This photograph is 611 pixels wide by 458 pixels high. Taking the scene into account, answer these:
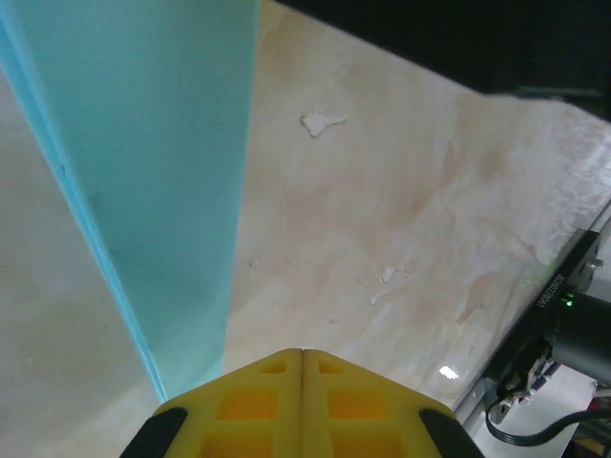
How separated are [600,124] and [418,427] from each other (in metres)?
0.33

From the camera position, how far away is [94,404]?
0.09 m

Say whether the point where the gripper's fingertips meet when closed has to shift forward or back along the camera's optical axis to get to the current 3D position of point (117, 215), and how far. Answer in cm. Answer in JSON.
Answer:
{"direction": "back", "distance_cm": 1.8}

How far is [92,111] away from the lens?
2.65 inches

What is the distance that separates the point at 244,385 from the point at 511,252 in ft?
0.72

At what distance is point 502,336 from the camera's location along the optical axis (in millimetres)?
273

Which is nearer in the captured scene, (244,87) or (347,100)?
(244,87)

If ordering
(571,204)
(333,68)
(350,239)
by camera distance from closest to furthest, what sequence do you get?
(333,68) → (350,239) → (571,204)

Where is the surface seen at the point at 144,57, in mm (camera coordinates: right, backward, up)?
(-29, -70, 33)

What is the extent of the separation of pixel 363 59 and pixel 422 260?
0.09 metres

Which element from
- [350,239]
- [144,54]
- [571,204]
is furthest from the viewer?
[571,204]

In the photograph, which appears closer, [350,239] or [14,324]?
[14,324]

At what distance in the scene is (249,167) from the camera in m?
0.10

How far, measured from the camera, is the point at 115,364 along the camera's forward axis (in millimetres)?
88

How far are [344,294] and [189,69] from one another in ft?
0.30

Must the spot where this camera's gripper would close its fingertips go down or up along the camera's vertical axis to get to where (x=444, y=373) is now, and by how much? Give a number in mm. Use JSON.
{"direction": "down", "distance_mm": 49}

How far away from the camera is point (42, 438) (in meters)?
0.08

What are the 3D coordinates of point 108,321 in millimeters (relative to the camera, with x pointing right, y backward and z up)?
(-43, -84, -20)

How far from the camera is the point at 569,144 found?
0.831 ft

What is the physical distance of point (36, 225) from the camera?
7.1 centimetres

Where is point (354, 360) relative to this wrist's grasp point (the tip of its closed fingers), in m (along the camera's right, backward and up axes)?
(0.022, -0.060, -0.018)

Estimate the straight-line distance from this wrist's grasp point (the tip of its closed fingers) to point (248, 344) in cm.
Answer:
2.6

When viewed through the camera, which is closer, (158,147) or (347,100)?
(158,147)

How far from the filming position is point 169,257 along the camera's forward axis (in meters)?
0.09

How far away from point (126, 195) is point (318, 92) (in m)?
0.06

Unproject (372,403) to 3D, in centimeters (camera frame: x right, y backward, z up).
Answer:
(1.4, -7.1, -3.3)

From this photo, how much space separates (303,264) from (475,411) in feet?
0.80
